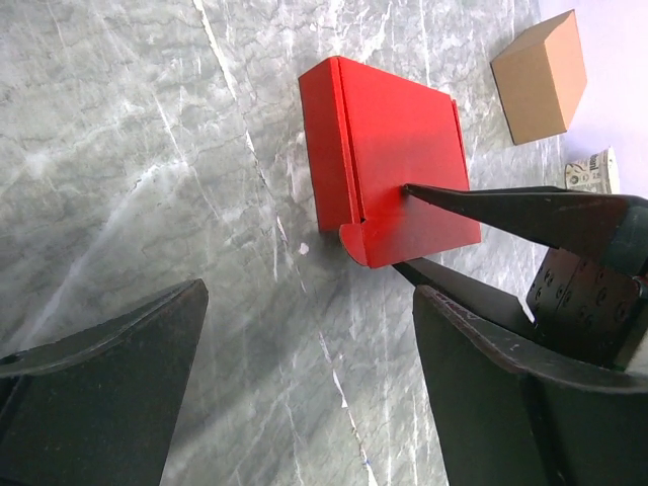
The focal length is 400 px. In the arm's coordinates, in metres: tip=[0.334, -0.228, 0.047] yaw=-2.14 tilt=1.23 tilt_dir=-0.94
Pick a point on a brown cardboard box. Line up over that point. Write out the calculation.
Brown cardboard box: at (539, 71)
Where the gripper would land: (253, 296)
Offset right in the image ≈ 0.285 m
Offset up in the image ≈ 0.230 m
Image right, in the arm's axes = (cos(yaw), sin(yaw)) = (cos(-2.14), sin(-2.14)) = (-0.539, -0.842)
Image up, in the arm's axes = (-sin(yaw), cos(yaw)) = (0.842, -0.539)
Move = offset right × image right + offset up × image up = 0.285 × (-0.539, -0.842) + 0.230 × (0.842, -0.539) = (0.040, -0.364) m
New position = tip + move = (0.334, -0.228) + (0.040, -0.364) = (0.374, -0.592) m
Distance to move = √(0.040² + (-0.364)²) = 0.366 m
Lined up before the move (within 0.02 m)? 0.366 ≥ 0.02, so no
